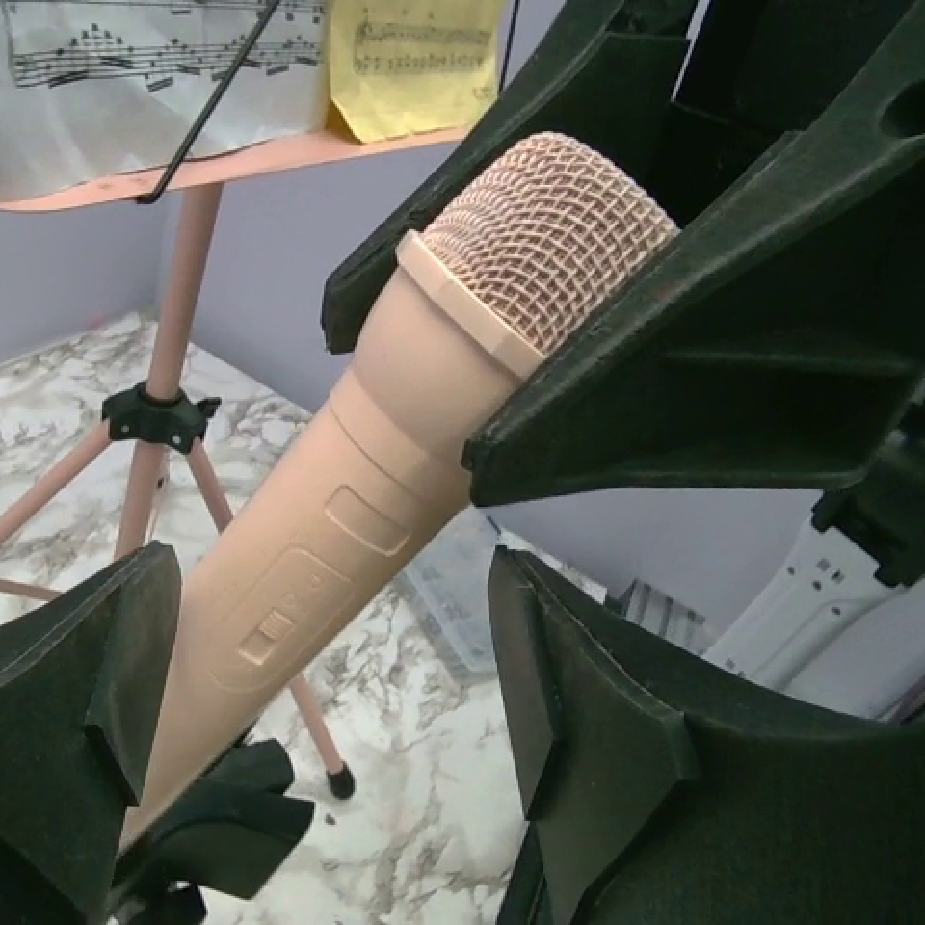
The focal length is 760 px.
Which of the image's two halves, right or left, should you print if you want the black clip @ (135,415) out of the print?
right

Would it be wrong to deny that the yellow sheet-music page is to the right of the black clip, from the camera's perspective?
yes

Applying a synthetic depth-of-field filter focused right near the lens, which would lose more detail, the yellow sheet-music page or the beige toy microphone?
the yellow sheet-music page

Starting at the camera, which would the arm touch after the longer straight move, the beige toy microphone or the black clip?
the black clip

